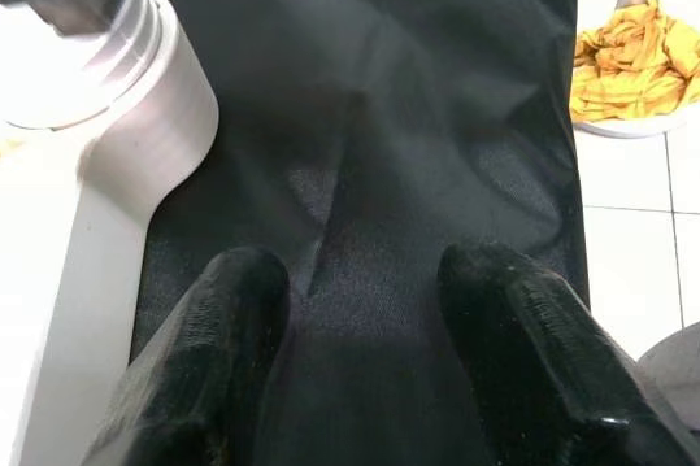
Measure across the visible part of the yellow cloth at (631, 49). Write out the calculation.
True span ≈ 18.4 cm
Endpoints: (616, 11), (657, 113)
Span in pixels = √((657 − 616)² + (113 − 11)²) = 110 px
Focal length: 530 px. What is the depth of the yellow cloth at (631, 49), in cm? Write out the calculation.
Depth = focal length × true span / span in pixels = 530 × 18.4 / 110 = 88.7 cm
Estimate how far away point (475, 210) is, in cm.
12.6
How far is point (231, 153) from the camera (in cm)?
14.5
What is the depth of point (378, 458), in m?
0.099
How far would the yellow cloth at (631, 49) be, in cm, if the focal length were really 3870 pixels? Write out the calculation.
Depth = focal length × true span / span in pixels = 3870 × 18.4 / 110 = 647.3 cm
